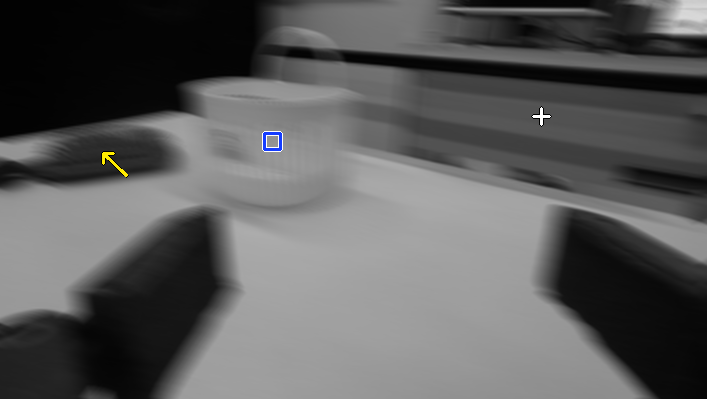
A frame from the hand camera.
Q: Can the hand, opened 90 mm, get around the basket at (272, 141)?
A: No
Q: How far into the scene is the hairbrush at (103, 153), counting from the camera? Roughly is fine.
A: Roughly 398 mm from the viewpoint.
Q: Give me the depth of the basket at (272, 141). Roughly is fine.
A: The basket at (272, 141) sits about 308 mm away.
